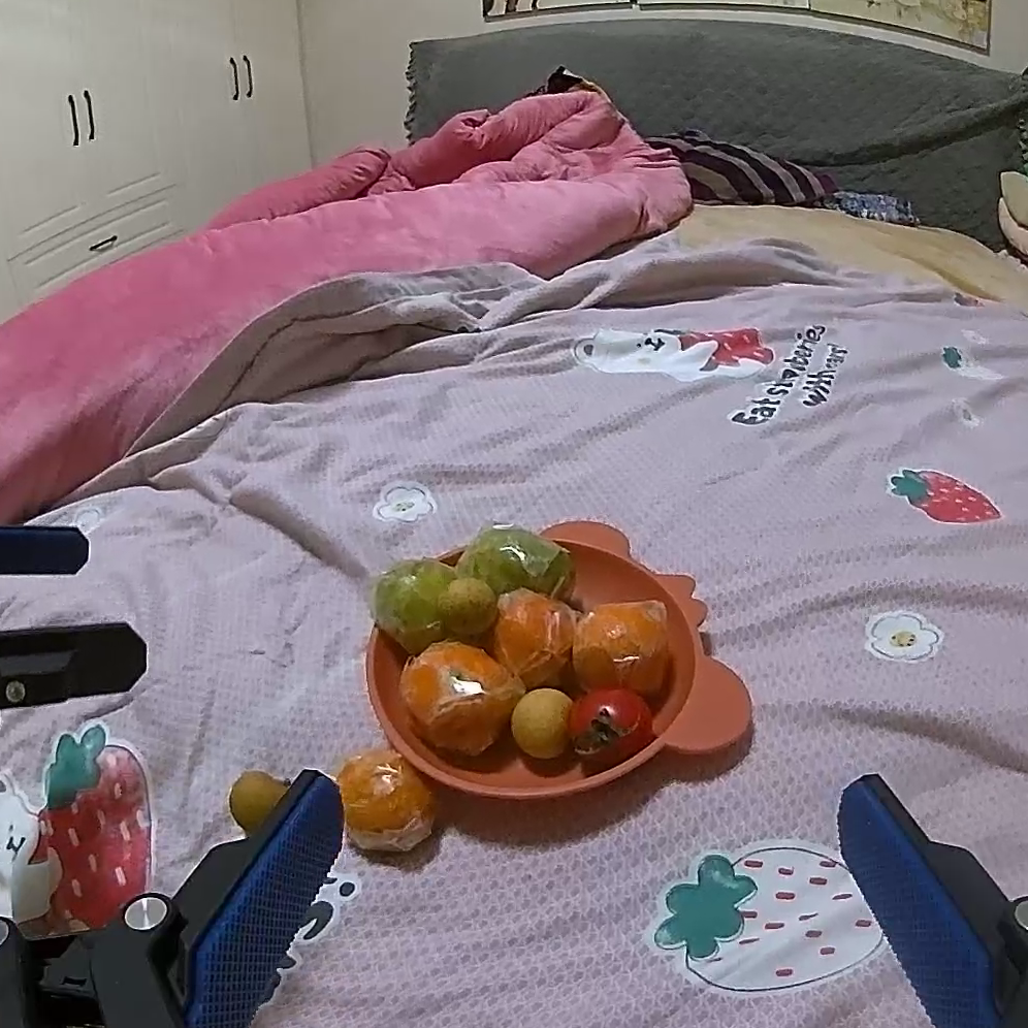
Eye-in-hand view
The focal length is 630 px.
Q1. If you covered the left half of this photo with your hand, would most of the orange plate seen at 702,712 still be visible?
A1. Yes

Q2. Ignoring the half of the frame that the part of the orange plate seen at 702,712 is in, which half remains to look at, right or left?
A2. Left

